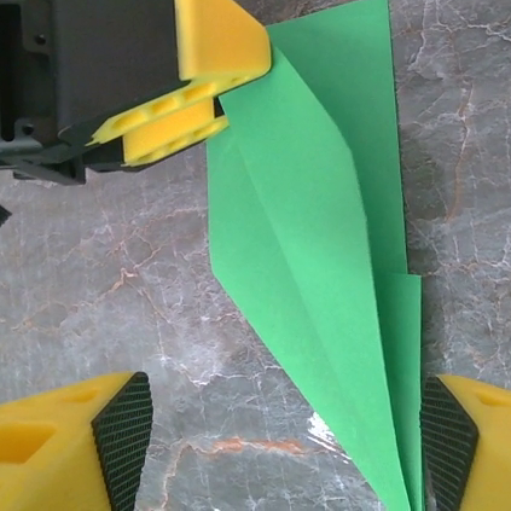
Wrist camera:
(1) Still short of the thin bright green paper sheet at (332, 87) after the jaws advance 0.08 m straight ahead?
Solution: yes
(2) What left-right and up-down translation of the end effector aligns it with the thin bright green paper sheet, leaving depth alone? Tell me briefly.
Solution: Shift 0.017 m right and 0.039 m up.
